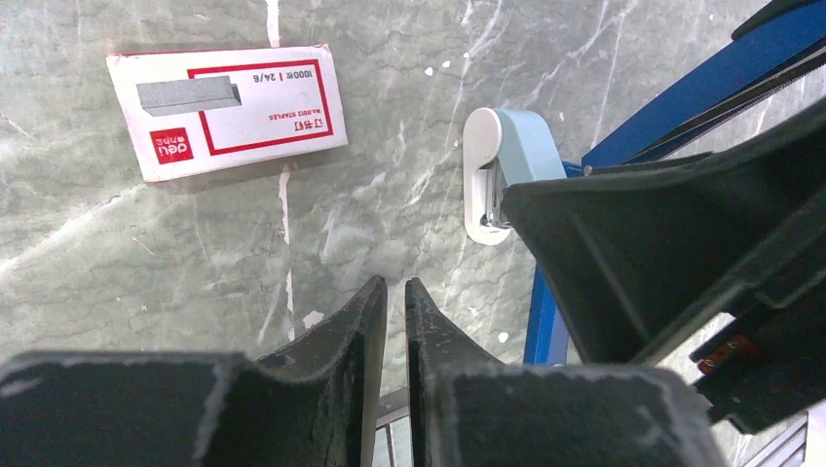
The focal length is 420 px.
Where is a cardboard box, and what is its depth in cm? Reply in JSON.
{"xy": [225, 107], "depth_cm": 13.5}
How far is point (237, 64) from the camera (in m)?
0.136
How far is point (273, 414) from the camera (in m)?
0.042
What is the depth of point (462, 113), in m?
0.205
